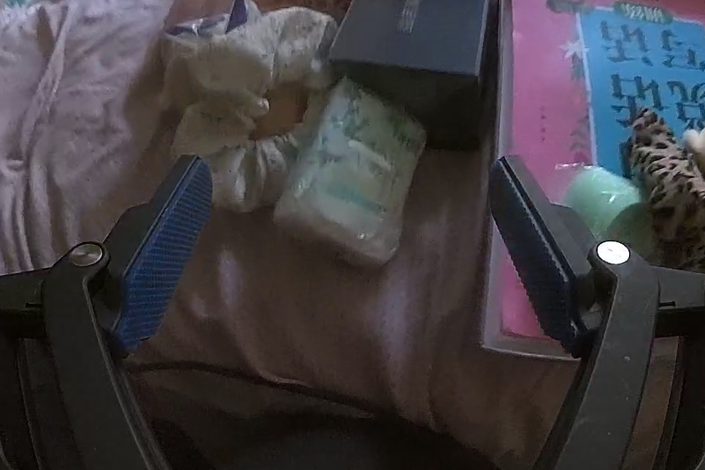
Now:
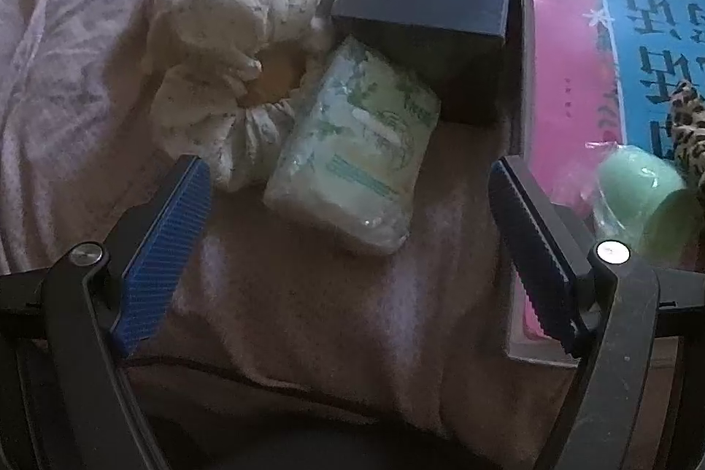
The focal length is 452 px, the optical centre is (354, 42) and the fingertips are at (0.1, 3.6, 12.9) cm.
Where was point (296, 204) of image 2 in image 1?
[301, 222]
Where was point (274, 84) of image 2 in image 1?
[280, 119]
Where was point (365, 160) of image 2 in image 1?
[359, 183]
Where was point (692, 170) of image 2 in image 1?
[648, 186]
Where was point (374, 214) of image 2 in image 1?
[367, 229]
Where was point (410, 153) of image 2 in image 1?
[400, 176]
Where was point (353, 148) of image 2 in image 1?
[349, 173]
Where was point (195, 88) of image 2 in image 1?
[211, 124]
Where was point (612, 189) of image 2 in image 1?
[576, 204]
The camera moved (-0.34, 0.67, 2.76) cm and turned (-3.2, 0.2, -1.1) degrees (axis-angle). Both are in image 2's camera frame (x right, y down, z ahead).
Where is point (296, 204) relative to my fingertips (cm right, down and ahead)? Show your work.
In image 1: (301, 222)
Lens distortion: too large to triangulate
Depth by eye ≈ 14.5 cm
Right of the camera ≈ -1.9 cm
Down from the camera ≈ 5.5 cm
From the fingertips = (right, down, depth) - fingertips = (-1.9, 5.5, 14.5) - (0.1, 3.6, 12.9) = (-2.0, 1.9, 1.6) cm
Between the fingers? no
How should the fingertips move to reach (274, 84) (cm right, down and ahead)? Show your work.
In image 1: (280, 119)
Lens distortion: small
With the camera's turn undone = (280, 119) rotated by (3.2, -0.2, 1.1) degrees = (278, 92)
Parallax in y = 92 - 84 = 8 px, too small to triangulate
Depth by eye ≈ 18.9 cm
Right of the camera = (x - centre x) × depth / focal length = (274 - 354) × 18.9 / 452 = -3.3 cm
Down from the camera = (y - centre y) × depth / focal length = (84 - 42) × 18.9 / 452 = 1.8 cm
From the fingertips = (right, down, depth) - fingertips = (-3.3, 1.8, 18.9) - (0.1, 3.6, 12.9) = (-3.4, -1.8, 6.0) cm
Between the fingers? no
